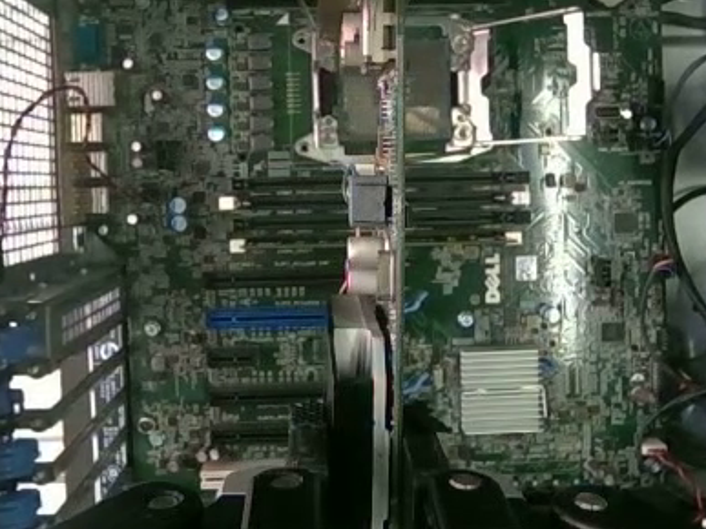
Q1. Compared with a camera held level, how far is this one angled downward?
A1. 84 degrees

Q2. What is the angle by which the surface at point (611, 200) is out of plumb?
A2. 89 degrees

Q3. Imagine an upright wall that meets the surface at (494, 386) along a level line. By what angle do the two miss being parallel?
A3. 88 degrees

